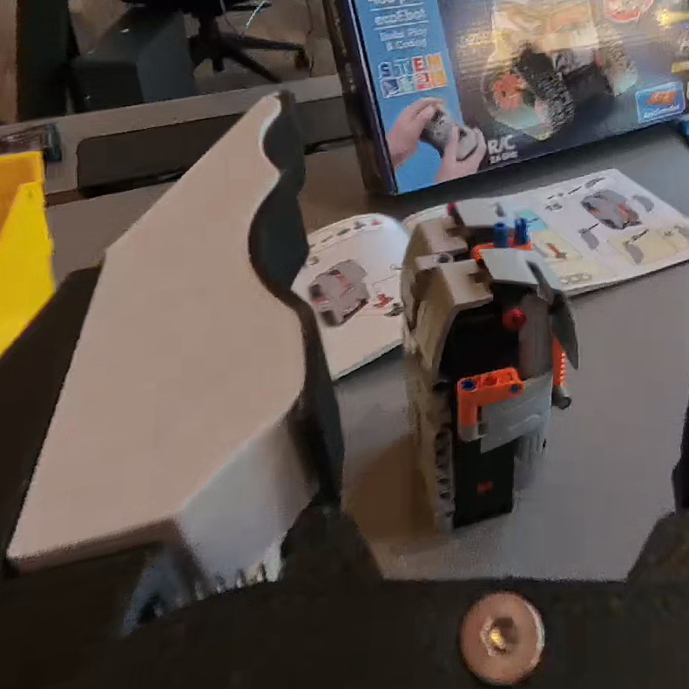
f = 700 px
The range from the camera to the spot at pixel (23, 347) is 92 millimeters.
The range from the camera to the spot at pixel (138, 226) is 105 millimeters.
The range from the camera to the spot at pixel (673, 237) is 434 millimeters.
